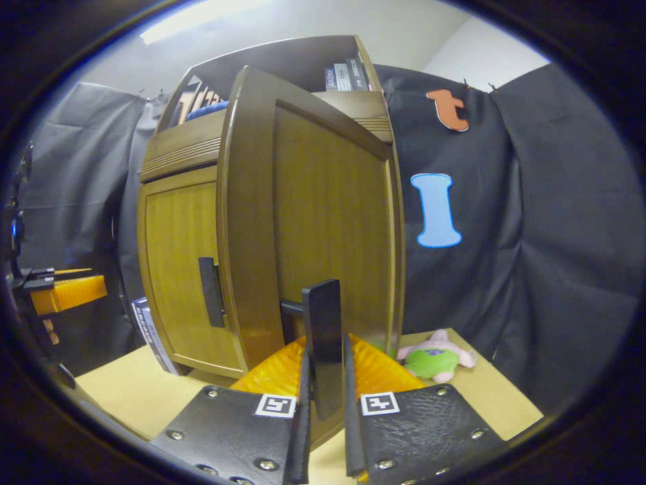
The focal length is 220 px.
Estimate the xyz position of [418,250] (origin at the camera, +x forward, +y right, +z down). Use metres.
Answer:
(0.762, 0.364, 0.032)

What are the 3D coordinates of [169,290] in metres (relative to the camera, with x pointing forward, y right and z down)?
(0.385, -0.345, 0.119)

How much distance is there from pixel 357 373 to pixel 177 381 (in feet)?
2.220

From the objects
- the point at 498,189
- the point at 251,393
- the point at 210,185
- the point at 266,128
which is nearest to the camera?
the point at 251,393

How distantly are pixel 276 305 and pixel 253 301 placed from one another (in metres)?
0.021

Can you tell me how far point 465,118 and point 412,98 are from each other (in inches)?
11.56

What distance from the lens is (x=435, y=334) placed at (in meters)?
0.631

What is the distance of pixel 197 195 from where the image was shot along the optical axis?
37.3 cm

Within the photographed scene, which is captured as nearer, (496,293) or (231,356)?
(231,356)

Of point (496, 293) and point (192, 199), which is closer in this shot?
point (192, 199)

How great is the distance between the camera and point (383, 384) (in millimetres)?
79

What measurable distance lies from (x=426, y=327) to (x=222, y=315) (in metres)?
0.807

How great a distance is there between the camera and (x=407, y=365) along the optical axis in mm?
472

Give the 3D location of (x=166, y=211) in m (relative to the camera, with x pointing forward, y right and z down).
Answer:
(0.378, -0.342, -0.080)

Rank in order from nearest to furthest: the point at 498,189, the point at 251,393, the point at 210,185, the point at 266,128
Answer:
the point at 251,393
the point at 266,128
the point at 210,185
the point at 498,189

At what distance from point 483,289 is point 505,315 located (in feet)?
0.897

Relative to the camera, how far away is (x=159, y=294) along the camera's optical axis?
387 mm

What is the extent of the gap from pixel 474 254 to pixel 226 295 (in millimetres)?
924

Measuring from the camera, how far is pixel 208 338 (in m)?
0.387

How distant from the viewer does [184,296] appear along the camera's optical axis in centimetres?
38.3

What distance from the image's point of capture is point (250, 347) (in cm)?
13.7

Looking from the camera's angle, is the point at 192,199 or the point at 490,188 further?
the point at 490,188

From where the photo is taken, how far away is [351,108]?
35.1 centimetres
